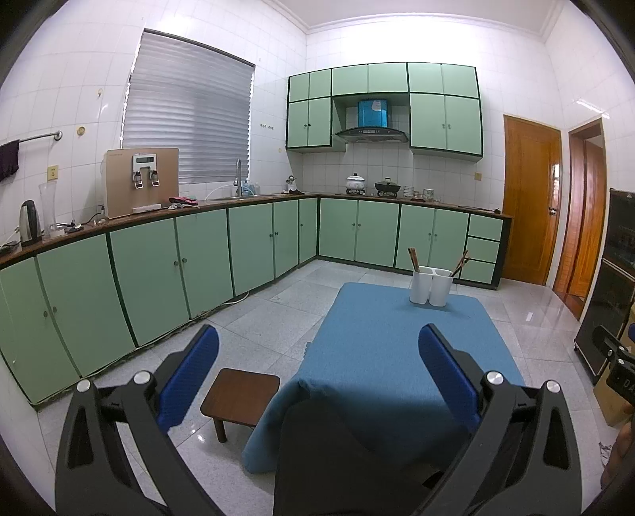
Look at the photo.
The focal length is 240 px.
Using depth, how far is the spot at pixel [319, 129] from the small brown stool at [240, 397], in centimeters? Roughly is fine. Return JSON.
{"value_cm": 280}
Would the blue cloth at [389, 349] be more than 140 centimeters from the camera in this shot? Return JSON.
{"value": false}
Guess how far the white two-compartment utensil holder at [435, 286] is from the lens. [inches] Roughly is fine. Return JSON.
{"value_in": 31}
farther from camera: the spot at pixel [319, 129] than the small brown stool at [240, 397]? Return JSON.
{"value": true}
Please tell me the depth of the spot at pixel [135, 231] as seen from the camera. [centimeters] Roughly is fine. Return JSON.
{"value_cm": 102}
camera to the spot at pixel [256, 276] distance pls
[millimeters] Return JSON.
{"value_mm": 2004}
